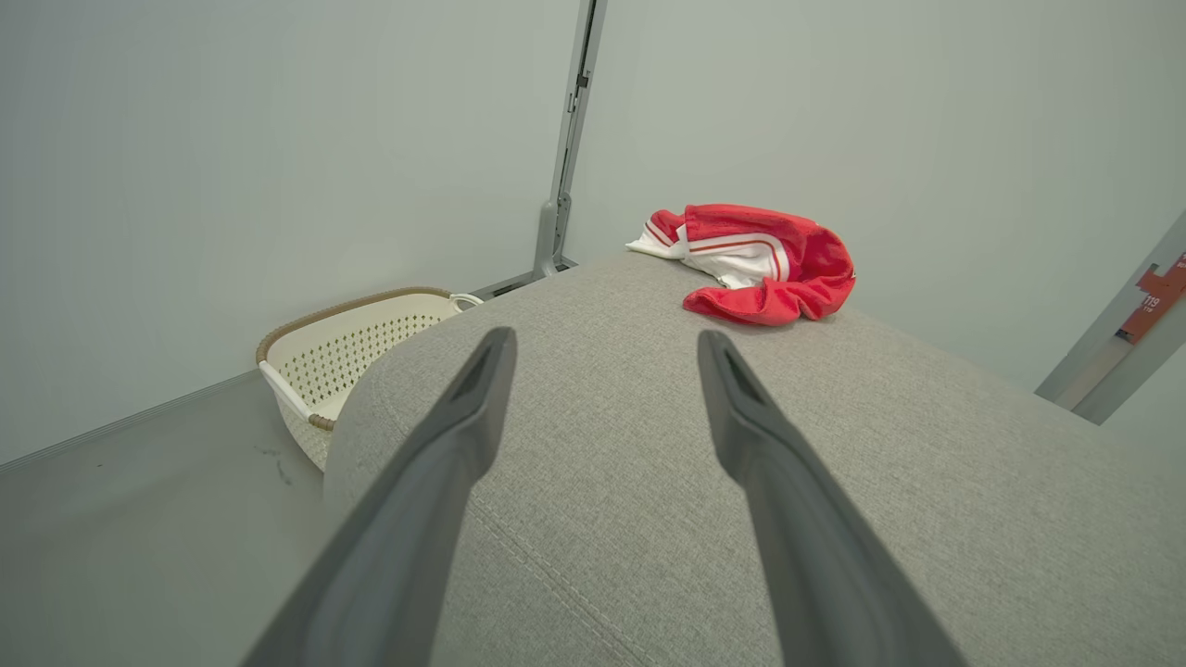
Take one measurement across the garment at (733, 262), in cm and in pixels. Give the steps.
Actual span: about 25.8 cm
Opposite edges: (627, 246), (854, 281)
Span in pixels = sqrt((854 - 627)^2 + (281 - 246)^2) = 230 px
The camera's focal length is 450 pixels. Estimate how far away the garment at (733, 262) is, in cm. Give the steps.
Depth = focal length * actual span / span in pixels = 450 * 25.8 / 230 = 50.5 cm
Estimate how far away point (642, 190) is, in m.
0.967
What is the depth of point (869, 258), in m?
0.761
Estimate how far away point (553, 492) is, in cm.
26.1
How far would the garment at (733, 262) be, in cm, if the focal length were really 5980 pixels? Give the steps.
Depth = focal length * actual span / span in pixels = 5980 * 25.8 / 230 = 670.8 cm
